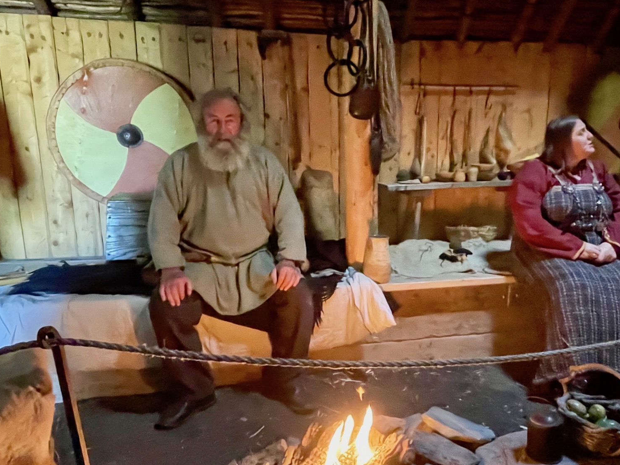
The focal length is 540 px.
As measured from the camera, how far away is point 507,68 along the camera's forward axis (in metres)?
4.25

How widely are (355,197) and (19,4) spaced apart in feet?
8.21

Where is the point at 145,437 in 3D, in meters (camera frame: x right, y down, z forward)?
(-0.74, 0.94, 2.52)

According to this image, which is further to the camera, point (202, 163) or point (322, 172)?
point (322, 172)

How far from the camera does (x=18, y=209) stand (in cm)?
403

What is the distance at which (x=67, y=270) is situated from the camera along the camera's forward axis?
3328 millimetres

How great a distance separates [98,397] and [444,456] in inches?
72.7

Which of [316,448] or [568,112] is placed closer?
[316,448]

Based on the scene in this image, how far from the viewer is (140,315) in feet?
9.04

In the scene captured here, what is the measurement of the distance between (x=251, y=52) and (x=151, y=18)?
674mm

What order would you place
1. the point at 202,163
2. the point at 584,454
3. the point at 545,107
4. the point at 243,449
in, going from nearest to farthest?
the point at 584,454 → the point at 243,449 → the point at 202,163 → the point at 545,107

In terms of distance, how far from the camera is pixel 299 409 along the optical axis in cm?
265

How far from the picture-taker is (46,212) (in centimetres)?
405

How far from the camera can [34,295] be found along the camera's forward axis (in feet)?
9.24

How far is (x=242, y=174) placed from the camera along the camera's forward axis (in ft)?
9.22

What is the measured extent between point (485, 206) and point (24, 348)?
3.74 m

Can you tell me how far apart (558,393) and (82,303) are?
2378 mm

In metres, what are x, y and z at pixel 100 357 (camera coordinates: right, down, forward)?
(-1.04, 0.64, 2.84)

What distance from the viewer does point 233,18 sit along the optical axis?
3.93 meters

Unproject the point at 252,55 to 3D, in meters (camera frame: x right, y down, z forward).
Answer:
(-0.39, -1.26, 4.03)

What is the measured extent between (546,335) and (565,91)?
100 inches

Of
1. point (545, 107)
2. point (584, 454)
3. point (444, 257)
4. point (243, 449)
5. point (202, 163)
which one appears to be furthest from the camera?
point (545, 107)

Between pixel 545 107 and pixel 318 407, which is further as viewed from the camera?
pixel 545 107
